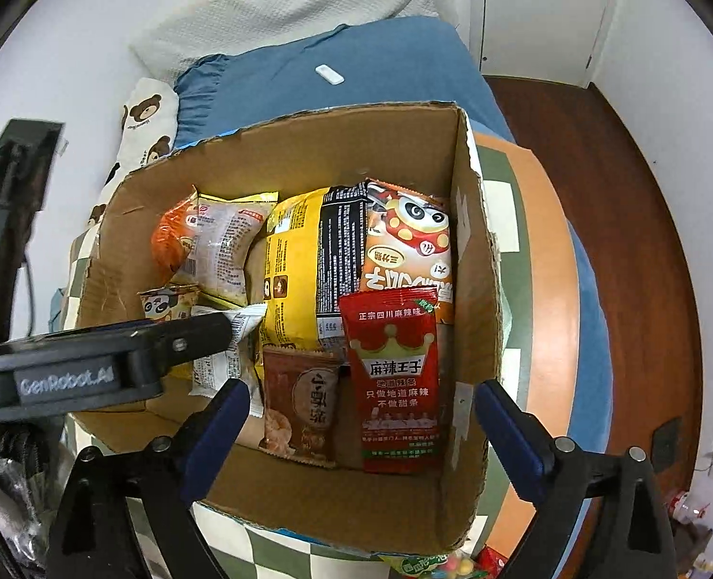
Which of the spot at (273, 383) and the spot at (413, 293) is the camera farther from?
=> spot at (273, 383)
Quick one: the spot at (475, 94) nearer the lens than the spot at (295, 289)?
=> No
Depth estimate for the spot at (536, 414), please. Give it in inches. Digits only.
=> 6.5
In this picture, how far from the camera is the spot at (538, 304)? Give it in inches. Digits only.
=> 7.1
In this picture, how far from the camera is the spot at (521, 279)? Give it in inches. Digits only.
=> 7.5
